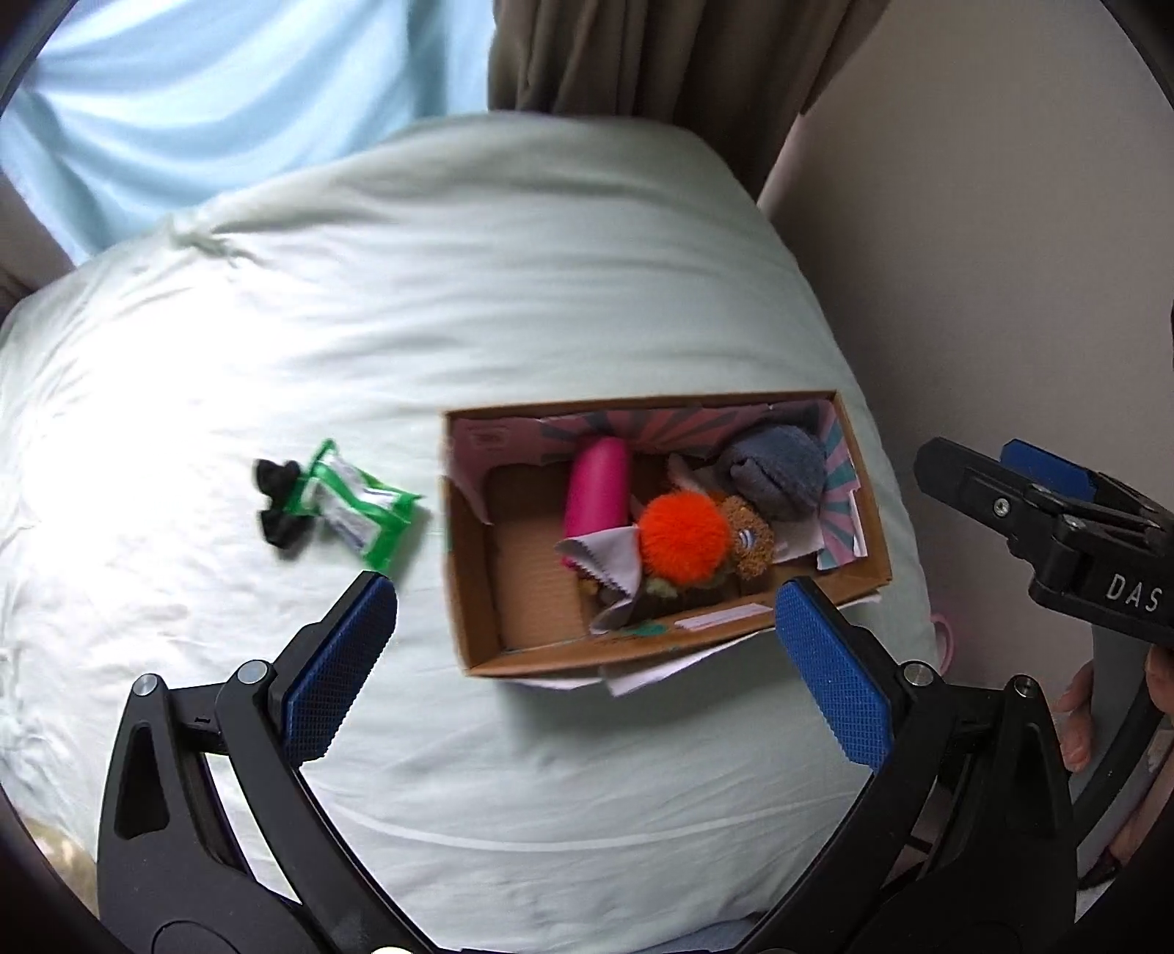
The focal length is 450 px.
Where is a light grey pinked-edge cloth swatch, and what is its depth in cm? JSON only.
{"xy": [606, 558], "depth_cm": 29.6}
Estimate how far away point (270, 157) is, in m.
0.616
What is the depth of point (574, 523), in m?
0.317
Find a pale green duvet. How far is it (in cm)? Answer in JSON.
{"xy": [514, 294], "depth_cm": 45.2}
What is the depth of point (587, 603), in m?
0.351
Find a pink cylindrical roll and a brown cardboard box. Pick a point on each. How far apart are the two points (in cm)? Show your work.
Pink cylindrical roll: pixel (596, 489), depth ≈ 31.8 cm
Brown cardboard box: pixel (470, 588), depth ≈ 28.2 cm
Offset across the image ≈ 10.5 cm
Depth offset = 31.8 − 28.2 = 3.6 cm
Distance = √(offset across the image² + depth offset²) = √(10.5² + 3.6²) = 11.1 cm
